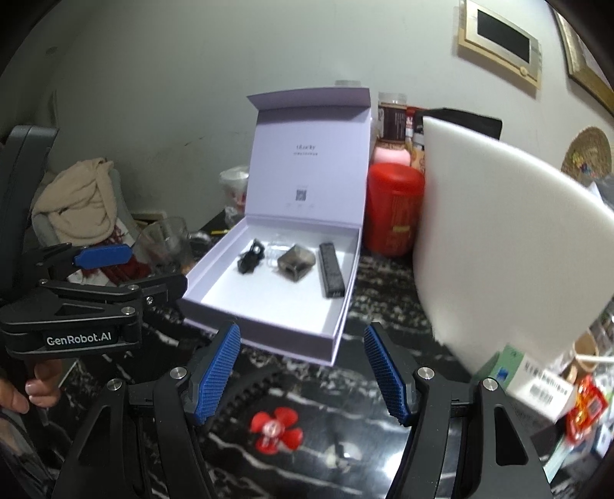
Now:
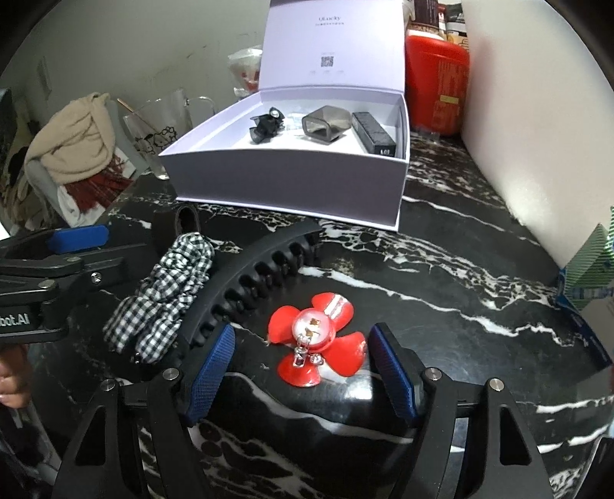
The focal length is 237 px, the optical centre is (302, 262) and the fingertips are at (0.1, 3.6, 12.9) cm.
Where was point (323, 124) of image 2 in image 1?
[292, 267]
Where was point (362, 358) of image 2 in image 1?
[300, 442]
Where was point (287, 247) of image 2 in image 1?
[261, 380]
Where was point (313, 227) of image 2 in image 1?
[277, 368]
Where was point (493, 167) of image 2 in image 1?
[426, 296]
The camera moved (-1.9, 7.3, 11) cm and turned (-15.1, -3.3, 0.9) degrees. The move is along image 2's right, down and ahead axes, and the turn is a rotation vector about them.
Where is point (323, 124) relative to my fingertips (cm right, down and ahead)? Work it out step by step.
Same point in image 1: (292, 267)
Lens distortion: too large to triangulate
Depth by eye ≈ 23.9 cm
Right of the camera ≈ 2.4 cm
Down from the camera ≈ -15.8 cm
From the fingertips = (right, down, depth) − fingertips = (2.4, -15.8, 23.9) − (0.1, 3.6, 12.9) = (2.3, -19.4, 11.0) cm
Would closing now pinch that exact spot? no
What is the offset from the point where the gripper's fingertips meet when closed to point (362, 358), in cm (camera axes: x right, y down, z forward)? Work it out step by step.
Same point in image 1: (300, 442)
Lens distortion: too large to triangulate
Depth by eye ≈ 11.4 cm
Right of the camera ≈ 3.1 cm
Down from the camera ≈ 5.1 cm
From the fingertips = (right, down, depth) − fingertips = (3.1, 5.1, 11.4) − (0.1, 3.6, 12.9) = (3.0, 1.5, -1.5) cm
Would closing now pinch that exact spot? maybe
